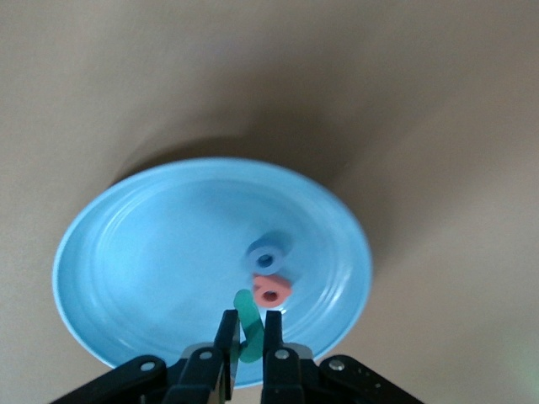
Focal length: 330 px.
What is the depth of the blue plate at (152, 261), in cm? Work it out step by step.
Real size ~ 18.4 cm
Opposite edges: (54, 267), (369, 253)
Size in pixels = sqrt((369 - 54)**2 + (267 - 253)**2) = 315 px
Depth = focal length * real size / size in pixels = 330 * 18.4 / 315 = 19.3 cm
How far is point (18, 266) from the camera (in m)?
0.206
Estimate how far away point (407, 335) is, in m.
0.288
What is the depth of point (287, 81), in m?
0.170
